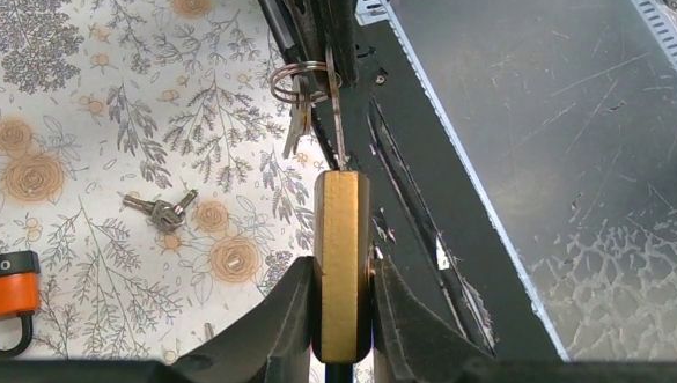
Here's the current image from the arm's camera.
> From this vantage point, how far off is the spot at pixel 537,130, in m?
The camera sees the spot at pixel 537,130 at a depth of 0.526 m.
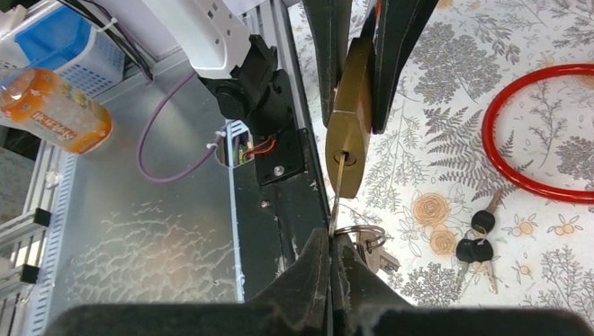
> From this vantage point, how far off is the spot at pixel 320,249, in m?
The camera sees the spot at pixel 320,249 at a depth of 0.117 m.
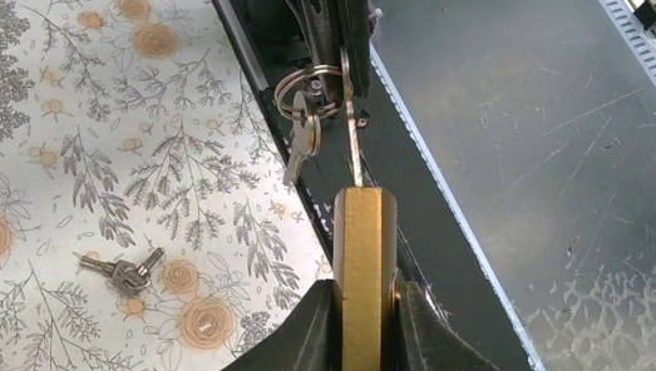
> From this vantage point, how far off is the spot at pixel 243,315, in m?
The camera sees the spot at pixel 243,315 at a depth of 0.417 m.
